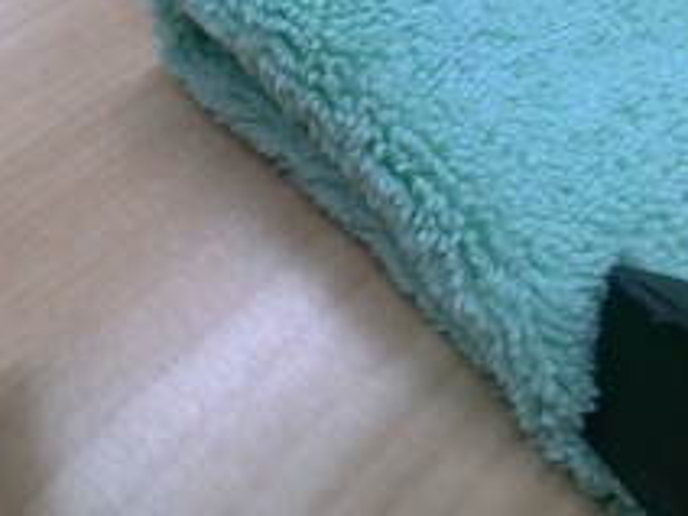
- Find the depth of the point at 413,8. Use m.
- I'd estimate 0.103 meters.
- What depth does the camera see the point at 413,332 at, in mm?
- Looks like 112 millimeters.
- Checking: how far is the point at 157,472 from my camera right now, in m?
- 0.097 meters or so.
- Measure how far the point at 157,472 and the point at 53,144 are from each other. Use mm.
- They're about 62 millimeters apart.
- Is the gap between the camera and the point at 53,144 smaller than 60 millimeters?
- no
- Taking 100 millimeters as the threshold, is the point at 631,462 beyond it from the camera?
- no
